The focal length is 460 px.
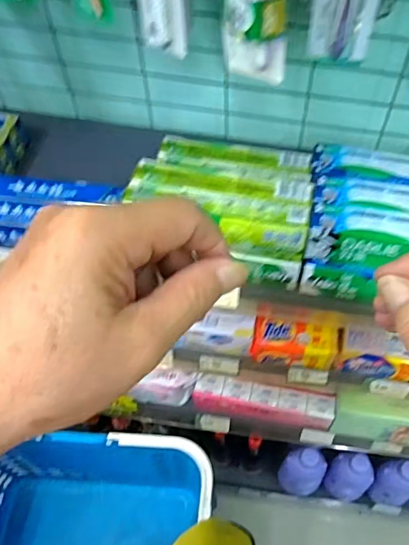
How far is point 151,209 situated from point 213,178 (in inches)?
12.43

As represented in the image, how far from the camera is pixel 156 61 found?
0.632 meters

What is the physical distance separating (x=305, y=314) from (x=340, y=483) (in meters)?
0.665

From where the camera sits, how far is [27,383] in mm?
172

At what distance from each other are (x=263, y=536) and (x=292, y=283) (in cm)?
111.4

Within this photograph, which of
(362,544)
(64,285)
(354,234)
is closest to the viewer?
(64,285)

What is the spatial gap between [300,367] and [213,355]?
5.12 inches

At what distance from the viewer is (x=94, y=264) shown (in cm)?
17.6

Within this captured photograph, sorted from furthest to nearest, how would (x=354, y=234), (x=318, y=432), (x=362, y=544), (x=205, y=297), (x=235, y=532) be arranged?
1. (x=362, y=544)
2. (x=318, y=432)
3. (x=235, y=532)
4. (x=354, y=234)
5. (x=205, y=297)

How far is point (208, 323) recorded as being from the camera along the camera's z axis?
0.656 m

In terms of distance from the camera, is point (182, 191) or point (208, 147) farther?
point (208, 147)

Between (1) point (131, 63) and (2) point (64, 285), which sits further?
(1) point (131, 63)

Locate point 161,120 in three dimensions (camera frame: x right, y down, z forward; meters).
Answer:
(-0.059, -0.219, 0.727)

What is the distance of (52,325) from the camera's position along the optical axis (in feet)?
0.560

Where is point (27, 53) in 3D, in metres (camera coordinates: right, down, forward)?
(-0.239, -0.296, 0.711)

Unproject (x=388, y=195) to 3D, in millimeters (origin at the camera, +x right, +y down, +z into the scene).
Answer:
(190, -77, 472)

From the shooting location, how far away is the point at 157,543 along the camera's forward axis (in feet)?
2.781

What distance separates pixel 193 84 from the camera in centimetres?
66.2

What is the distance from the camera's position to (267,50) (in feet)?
1.389

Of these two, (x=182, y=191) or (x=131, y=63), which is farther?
(x=131, y=63)

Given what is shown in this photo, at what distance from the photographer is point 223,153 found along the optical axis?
1.909ft

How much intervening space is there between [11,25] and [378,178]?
522 mm

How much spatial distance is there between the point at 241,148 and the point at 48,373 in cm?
46.3
